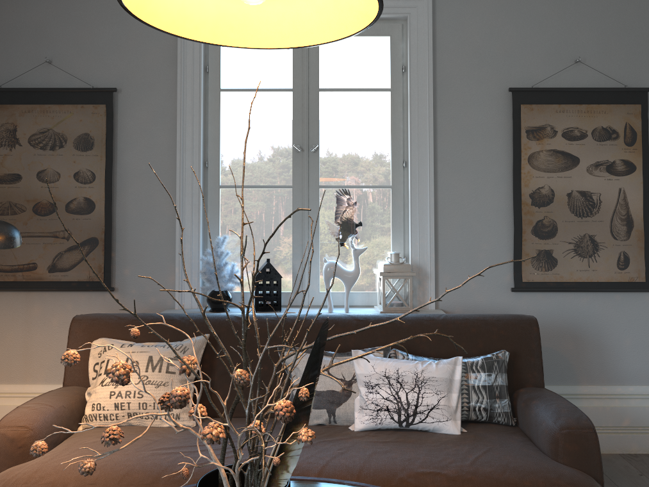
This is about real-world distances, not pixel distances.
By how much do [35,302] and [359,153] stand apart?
6.64ft

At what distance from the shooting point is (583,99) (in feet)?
10.1

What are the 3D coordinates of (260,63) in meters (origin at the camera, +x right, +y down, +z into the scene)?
(-0.36, -1.02, 3.21)

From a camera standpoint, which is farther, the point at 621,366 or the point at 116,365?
the point at 621,366

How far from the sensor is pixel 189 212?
10.4 ft

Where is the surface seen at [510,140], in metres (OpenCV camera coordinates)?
(1.03, -0.57, 3.14)

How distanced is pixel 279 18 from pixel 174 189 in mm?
2059

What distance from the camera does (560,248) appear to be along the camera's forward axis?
3.12 meters

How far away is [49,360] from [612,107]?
11.3 ft

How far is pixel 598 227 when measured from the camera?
122 inches

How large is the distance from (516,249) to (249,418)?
237 centimetres

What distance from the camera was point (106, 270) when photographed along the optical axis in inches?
125

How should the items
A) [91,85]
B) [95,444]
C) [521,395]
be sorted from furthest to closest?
1. [91,85]
2. [521,395]
3. [95,444]

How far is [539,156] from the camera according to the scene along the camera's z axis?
122 inches

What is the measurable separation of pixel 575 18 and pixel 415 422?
2.38 metres

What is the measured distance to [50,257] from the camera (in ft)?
10.4

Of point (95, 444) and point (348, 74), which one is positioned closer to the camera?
point (95, 444)

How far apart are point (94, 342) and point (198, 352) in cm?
48

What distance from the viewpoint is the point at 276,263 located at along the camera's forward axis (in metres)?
3.24

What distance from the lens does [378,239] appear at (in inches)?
127

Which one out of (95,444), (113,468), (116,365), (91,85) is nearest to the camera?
(116,365)

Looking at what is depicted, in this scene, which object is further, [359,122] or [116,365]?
[359,122]

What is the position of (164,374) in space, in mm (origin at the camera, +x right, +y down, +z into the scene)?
(-673, 550, 2388)
